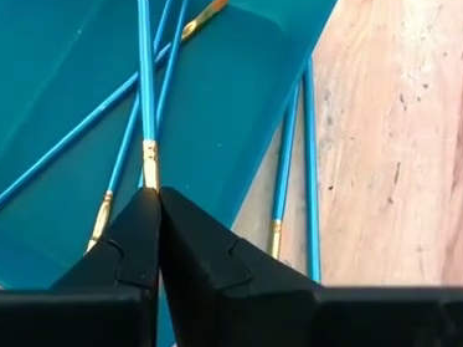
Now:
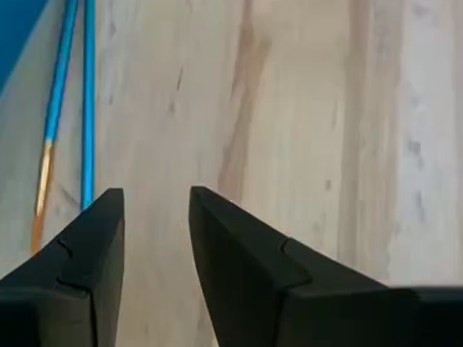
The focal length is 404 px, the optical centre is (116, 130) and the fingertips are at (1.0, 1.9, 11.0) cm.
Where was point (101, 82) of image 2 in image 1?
[321, 169]
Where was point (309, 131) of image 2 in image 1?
out of view
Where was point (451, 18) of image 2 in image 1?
out of view
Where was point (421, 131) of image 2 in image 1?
out of view
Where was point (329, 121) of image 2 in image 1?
out of view
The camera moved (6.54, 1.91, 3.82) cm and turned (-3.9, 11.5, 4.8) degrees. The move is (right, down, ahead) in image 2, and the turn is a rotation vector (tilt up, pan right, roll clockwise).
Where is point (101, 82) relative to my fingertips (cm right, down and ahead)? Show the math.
Same point in image 1: (321, 169)
Lens distortion: small
Without the rotation = (321, 169) rotated by (3.9, -11.5, -4.8) degrees = (228, 127)
Disparity in x = 228 − 101 = 127 px
Pixels from centre = 228 − 116 = 112 px
Depth = (focal length × move right − pixels from centre × move ahead) / disparity = (404 × 6.54 − 112 × 3.82) / 127 = (2642.16 − 427.84) / 127 = 2214.32 / 127 = 17.4 cm
Right of the camera = (x − centre x) × depth / focal length = (101 − 116) × 17.4 / 404 = -0.6 cm
Down from the camera = (y − centre y) × depth / focal length = (82 − 130) × 17.4 / 404 = -2.1 cm
From the fingertips = (right, down, depth) − fingertips = (-0.6, -2.1, 17.4) − (1.0, 1.9, 11.0) = (-1.6, -4.0, 6.4) cm
Would the fingertips close on that exact spot? no
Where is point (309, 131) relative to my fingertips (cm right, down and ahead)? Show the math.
Same point in image 1: out of view, so can't triangulate
Estimated depth ≈ 16.5 cm
Right of the camera = (x − centre x) × depth / focal length = (309 − 116) × 16.5 / 404 = 7.9 cm
Down from the camera = (y − centre y) × depth / focal length = (131 − 130) × 16.5 / 404 = 0.0 cm
From the fingertips = (right, down, depth) − fingertips = (7.9, 0.0, 16.5) − (1.0, 1.9, 11.0) = (6.9, -1.9, 5.5) cm
Would the fingertips close on that exact spot? no
